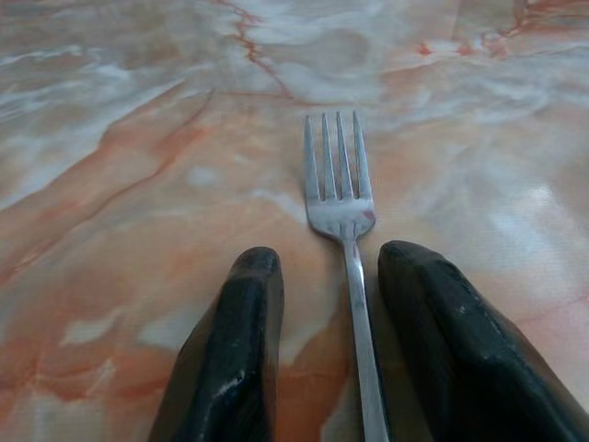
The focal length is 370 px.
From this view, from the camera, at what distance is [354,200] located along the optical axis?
0.13 metres

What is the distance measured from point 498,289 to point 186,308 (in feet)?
0.29

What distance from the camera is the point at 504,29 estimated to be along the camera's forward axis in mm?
217

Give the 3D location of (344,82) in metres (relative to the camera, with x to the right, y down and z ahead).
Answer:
(0.024, -0.068, 0.189)

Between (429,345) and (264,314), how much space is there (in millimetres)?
31

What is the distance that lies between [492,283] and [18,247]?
0.15m

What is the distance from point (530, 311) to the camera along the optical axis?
104mm

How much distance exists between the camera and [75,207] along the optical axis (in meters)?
0.14

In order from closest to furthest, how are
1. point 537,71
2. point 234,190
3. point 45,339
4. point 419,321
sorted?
point 419,321 < point 45,339 < point 234,190 < point 537,71

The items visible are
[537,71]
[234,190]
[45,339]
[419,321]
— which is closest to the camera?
[419,321]

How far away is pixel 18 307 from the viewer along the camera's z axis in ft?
0.36

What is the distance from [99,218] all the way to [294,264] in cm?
7.4

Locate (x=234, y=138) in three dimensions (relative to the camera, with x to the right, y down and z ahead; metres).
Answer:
(-0.027, -0.033, 0.160)

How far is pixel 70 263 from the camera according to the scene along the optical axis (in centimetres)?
12.0

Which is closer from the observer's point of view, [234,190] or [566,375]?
[566,375]

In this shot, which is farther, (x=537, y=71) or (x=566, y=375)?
(x=537, y=71)

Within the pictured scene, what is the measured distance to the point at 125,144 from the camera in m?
0.17

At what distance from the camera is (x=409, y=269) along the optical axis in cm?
8.5

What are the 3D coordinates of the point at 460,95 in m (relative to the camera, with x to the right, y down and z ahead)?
(0.077, -0.057, 0.174)

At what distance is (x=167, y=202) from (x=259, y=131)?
51 millimetres

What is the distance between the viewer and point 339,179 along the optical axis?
13.5cm

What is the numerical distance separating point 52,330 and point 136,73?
0.527 ft

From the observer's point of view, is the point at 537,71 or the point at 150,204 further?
the point at 537,71
